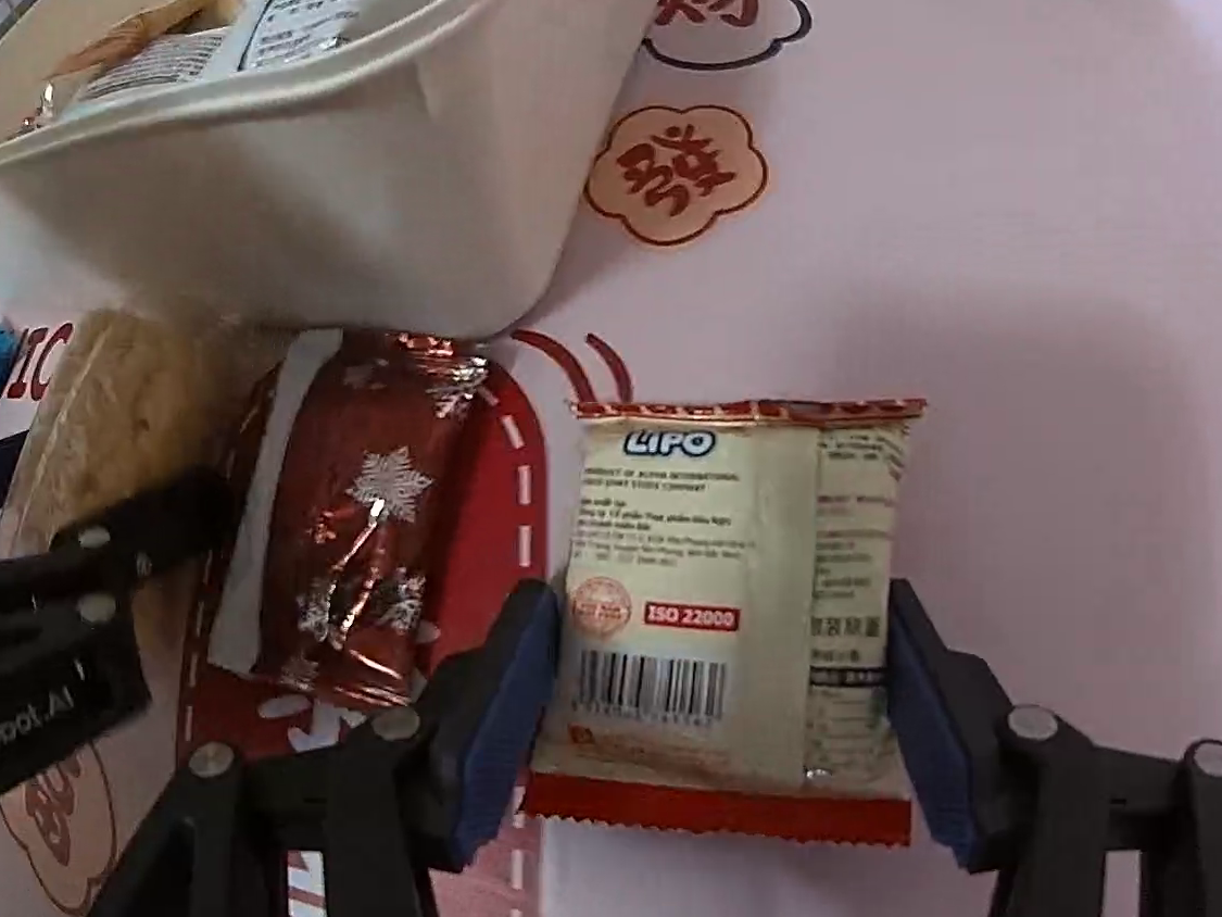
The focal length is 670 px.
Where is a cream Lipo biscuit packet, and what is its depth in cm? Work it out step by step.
Position in the image: (727, 597)
Opposite edges: (566, 586), (885, 600)
Size in pixels = sqrt((885 - 566)^2 + (600 - 586)^2) = 319 px
True size ≈ 5.7 cm
Distance from the camera = focal length * true size / size in pixels = 670 * 5.7 / 319 = 12.0 cm
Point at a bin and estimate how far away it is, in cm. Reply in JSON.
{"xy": [298, 195], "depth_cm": 9.4}
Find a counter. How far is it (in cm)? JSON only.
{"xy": [1091, 325], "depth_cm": 15.5}
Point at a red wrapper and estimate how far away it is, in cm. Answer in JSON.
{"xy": [357, 531], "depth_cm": 12.1}
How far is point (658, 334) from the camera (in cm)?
15.3
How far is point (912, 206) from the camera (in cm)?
17.1
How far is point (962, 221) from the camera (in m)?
0.169
